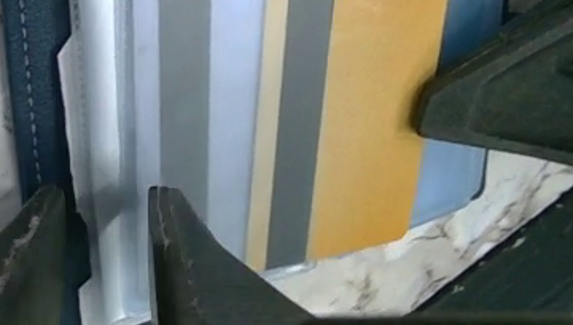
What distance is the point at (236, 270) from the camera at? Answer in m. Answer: Maybe 0.098 m.
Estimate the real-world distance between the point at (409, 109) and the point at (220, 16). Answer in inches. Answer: About 2.7 in.
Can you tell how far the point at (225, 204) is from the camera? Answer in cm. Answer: I'd estimate 17.3 cm.
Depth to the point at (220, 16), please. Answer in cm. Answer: I'd say 15.2 cm.
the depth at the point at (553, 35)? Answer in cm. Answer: Estimated at 18.0 cm.
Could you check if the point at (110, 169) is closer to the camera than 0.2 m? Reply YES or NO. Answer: YES
